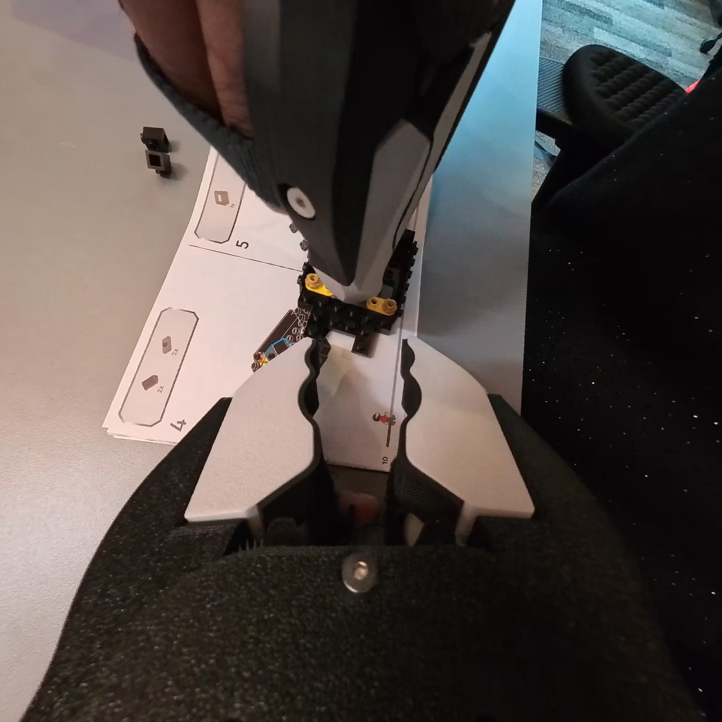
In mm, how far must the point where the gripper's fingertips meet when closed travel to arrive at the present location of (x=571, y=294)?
138

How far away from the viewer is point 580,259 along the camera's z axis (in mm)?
190

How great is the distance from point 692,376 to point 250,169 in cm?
18.3

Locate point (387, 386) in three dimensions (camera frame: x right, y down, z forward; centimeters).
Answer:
(1.3, 1.3, 15.1)

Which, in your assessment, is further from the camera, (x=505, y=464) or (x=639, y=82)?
(x=639, y=82)

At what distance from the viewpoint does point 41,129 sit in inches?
6.29

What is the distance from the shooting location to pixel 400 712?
37 mm

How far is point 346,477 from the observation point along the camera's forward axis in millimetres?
135

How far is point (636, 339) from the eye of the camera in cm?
15.1

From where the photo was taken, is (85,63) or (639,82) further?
(639,82)

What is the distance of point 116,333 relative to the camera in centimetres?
13.7

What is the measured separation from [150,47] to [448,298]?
14.9cm

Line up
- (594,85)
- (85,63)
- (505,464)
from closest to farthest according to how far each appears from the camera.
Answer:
(505,464)
(85,63)
(594,85)

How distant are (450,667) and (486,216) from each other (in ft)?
0.715

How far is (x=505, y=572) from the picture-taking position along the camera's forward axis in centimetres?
4.9

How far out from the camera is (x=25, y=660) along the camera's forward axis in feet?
0.330

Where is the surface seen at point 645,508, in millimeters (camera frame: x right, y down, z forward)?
(129, 67, 138)

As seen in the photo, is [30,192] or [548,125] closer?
[30,192]

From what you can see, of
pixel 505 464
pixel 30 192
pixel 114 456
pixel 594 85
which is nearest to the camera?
pixel 505 464

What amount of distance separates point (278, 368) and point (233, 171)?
13.4cm

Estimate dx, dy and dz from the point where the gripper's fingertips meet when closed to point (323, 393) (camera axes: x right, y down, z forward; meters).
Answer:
(-0.017, 0.024, 0.000)

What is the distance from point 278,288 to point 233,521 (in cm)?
11.9

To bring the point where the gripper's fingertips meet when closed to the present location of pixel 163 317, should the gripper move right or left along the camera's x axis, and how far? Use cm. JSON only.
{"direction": "left", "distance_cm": 9.3}

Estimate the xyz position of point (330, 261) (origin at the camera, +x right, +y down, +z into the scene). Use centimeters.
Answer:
(-0.7, -2.4, 7.4)

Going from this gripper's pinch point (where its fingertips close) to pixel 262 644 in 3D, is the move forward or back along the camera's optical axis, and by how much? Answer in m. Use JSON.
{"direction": "back", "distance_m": 0.102}

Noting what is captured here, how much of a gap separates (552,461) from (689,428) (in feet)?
0.361

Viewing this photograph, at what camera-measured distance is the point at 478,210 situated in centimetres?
19.7
